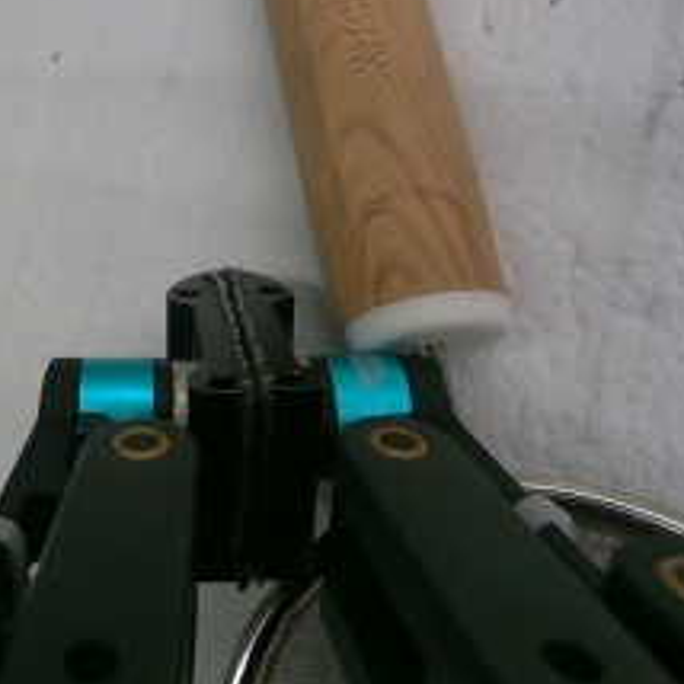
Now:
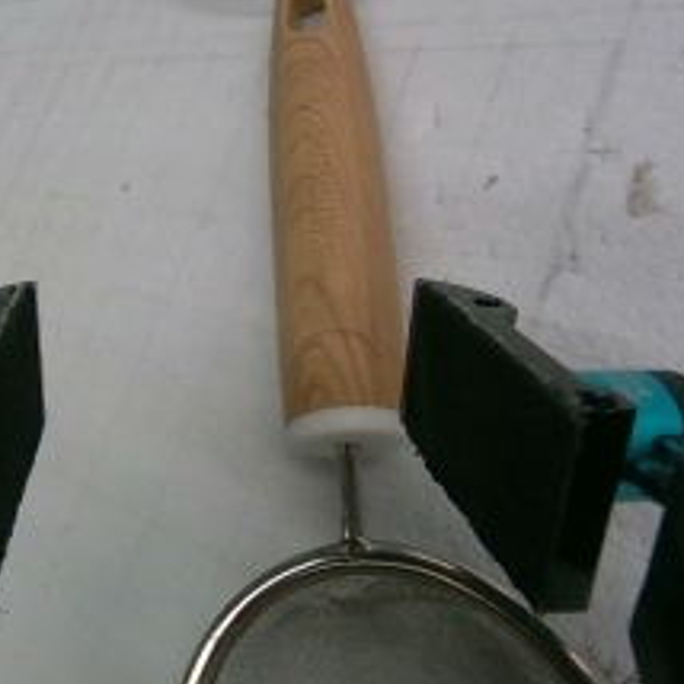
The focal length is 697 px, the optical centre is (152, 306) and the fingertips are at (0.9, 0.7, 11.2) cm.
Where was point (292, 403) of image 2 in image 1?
[353, 295]
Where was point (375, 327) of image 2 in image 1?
[461, 183]
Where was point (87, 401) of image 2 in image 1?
[34, 328]
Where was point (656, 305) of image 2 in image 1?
out of view
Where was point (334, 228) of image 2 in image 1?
[384, 55]
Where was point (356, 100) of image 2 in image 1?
out of view
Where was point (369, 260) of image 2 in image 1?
[438, 96]
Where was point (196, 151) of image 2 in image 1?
out of view
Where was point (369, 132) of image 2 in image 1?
out of view
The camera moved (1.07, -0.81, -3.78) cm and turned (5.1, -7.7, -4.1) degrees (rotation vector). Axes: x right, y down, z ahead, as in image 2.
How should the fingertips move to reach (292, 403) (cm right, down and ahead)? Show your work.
In image 1: (353, 295)
Lens distortion: small
Without the rotation = (353, 295) rotated by (-5.1, 7.7, 4.1) degrees = (458, 377)
Parallax in x = 458 - 292 = 166 px
Pixels from centre = 458 - 152 = 306 px
Depth = (focal length * move right - pixels from centre * move ahead) / parallax = (697 * 1.07 - 306 * (-3.78)) / 166 = (745.79 - (-1156.68)) / 166 = 1902.47 / 166 = 11.5 cm
Right of the camera = (x - centre x) * depth / focal length = (292 - 152) * 11.5 / 697 = 2.3 cm
Down from the camera = (y - centre y) * depth / focal length = (403 - 306) * 11.5 / 697 = 1.6 cm
From the fingertips = (right, down, depth) - fingertips = (2.3, 1.6, 11.5) - (0.9, 0.7, 11.2) = (1.4, 0.9, 0.3) cm
Between the fingers? yes
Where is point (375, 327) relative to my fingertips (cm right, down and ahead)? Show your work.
In image 1: (461, 183)
Lens distortion: small
Without the rotation = (461, 183) rotated by (-5.1, 7.7, 4.1) degrees = (583, 267)
Parallax in x = 583 - 375 = 208 px
Pixels from centre = 583 - 152 = 431 px
Depth = (focal length * move right - pixels from centre * move ahead) / parallax = (697 * 1.07 - 431 * (-3.78)) / 208 = (745.79 - (-1629.18)) / 208 = 2374.97 / 208 = 11.4 cm
Right of the camera = (x - centre x) * depth / focal length = (375 - 152) * 11.4 / 697 = 3.6 cm
Down from the camera = (y - centre y) * depth / focal length = (327 - 306) * 11.4 / 697 = 0.3 cm
From the fingertips = (right, down, depth) - fingertips = (3.6, 0.3, 11.4) - (0.9, 0.7, 11.2) = (2.7, -0.4, 0.2) cm
Between the fingers? maybe
